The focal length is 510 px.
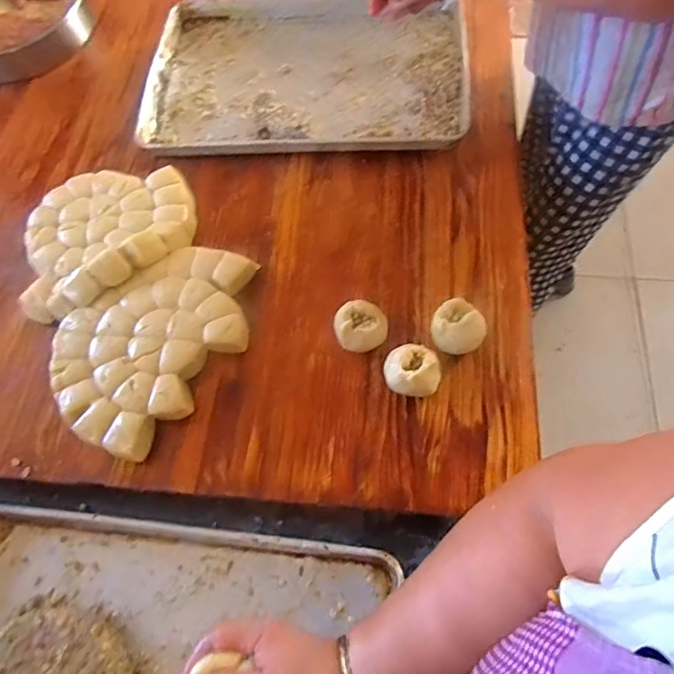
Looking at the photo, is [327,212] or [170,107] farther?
[170,107]

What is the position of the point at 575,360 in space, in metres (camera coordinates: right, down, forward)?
(0.708, 0.063, 1.469)

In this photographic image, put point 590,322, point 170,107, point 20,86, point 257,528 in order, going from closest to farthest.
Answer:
point 257,528 < point 170,107 < point 20,86 < point 590,322

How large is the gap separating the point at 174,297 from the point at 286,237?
205mm

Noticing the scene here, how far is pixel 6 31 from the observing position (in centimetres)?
106.8

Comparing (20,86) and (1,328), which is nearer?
(1,328)

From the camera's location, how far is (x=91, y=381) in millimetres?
752

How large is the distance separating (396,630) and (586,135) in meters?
0.802

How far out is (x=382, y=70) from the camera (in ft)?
3.256

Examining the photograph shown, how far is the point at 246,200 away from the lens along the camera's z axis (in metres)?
0.894

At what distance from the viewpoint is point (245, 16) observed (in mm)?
1070

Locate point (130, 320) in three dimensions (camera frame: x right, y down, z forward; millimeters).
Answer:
(-304, -29, 773)

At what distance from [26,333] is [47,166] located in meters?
0.358

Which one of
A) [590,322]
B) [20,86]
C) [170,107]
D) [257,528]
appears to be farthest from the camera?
[590,322]

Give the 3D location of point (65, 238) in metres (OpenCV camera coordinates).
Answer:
(-0.441, -0.165, 0.848)

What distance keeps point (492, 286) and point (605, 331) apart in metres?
0.939

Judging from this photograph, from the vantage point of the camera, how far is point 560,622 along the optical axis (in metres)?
0.273

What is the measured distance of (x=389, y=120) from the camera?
36.71 inches

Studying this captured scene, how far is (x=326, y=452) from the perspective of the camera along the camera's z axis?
2.305 feet

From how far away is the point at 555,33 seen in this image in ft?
2.456

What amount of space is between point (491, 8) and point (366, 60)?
0.286m

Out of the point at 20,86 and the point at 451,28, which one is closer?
the point at 451,28

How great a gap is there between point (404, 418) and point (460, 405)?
8.0 centimetres
